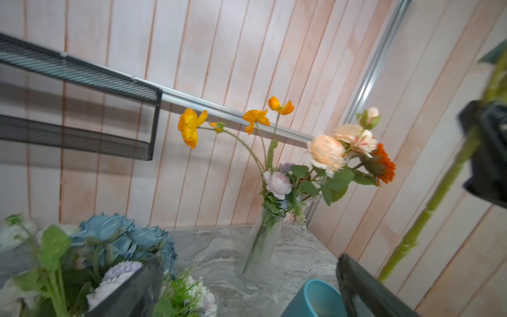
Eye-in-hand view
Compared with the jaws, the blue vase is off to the right.
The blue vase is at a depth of 0.260 meters.
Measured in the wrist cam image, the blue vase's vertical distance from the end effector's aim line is 0.195 meters down.
